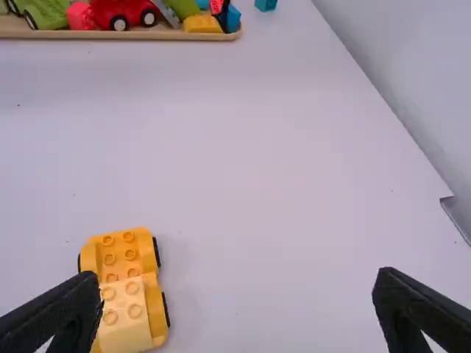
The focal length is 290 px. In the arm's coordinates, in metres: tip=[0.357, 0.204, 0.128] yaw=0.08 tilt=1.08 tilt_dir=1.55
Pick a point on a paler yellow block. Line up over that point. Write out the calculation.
Paler yellow block: at (199, 23)
Going straight down, the gripper lands at: (202, 343)
Gap right in the picture ≈ -0.035 m
Gap up in the picture ≈ 0.428 m
Picture right, in the arm's axes = (cos(yaw), sin(yaw)) = (cos(0.08), sin(0.08)) = (0.997, 0.080)
Picture up, in the arm's axes = (-sin(yaw), cos(yaw)) = (-0.080, 0.997)
Move = gap right * picture right + gap up * picture up = -0.035 * (0.997, 0.080) + 0.428 * (-0.080, 0.997) = (-0.069, 0.424) m
Goal = tip + move = (0.357, 0.204) + (-0.069, 0.424) = (0.288, 0.628) m
Distance to move = sqrt((-0.069)^2 + 0.424^2) = 0.430 m
Already lined up (within 0.02 m)? 0.430 >= 0.02, so no
